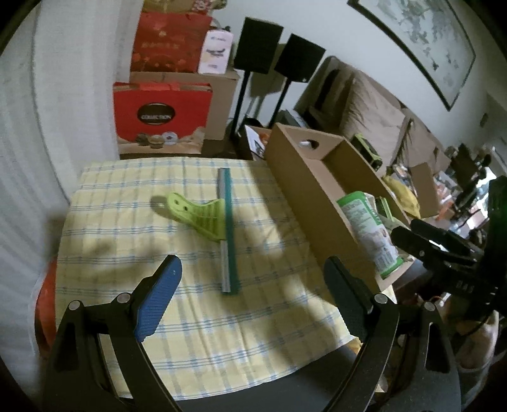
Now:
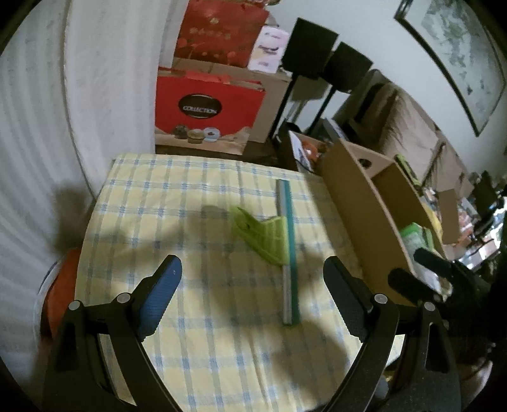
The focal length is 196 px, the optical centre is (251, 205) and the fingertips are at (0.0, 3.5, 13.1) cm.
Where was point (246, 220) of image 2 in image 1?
[184, 204]
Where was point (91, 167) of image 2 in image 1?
[64, 178]
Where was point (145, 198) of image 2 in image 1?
[106, 197]
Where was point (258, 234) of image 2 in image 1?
[196, 216]
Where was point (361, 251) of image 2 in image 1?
[306, 225]
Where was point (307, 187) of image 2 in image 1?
[249, 172]
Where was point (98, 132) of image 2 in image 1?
[68, 147]
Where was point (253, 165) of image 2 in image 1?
[197, 158]
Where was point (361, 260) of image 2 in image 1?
[307, 234]
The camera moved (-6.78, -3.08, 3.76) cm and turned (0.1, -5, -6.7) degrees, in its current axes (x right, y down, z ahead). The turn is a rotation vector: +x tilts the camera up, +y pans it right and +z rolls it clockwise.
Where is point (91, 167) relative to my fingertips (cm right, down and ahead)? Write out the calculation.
In image 1: (64, 178)
Lens distortion: too large to triangulate
Estimated depth ≈ 21.1 cm
Right of the camera ≈ -23.3 cm
Down from the camera ≈ -5.5 cm
From the fingertips = (right, down, depth) − fingertips = (-23.3, -5.5, 21.1) − (0.0, 3.5, 13.1) = (-23.3, -9.0, 8.0) cm
Would closing now pinch that exact spot? no
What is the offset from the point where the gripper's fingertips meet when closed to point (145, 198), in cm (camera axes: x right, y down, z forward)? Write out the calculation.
In image 1: (106, 197)
Lens distortion: too large to triangulate
Estimated depth ≈ 24.7 cm
Right of the camera ≈ -14.9 cm
Down from the camera ≈ -0.9 cm
From the fingertips = (right, down, depth) − fingertips = (-14.9, -0.9, 24.7) − (0.0, 3.5, 13.1) = (-14.9, -4.4, 11.6) cm
Would closing now pinch that exact spot? no
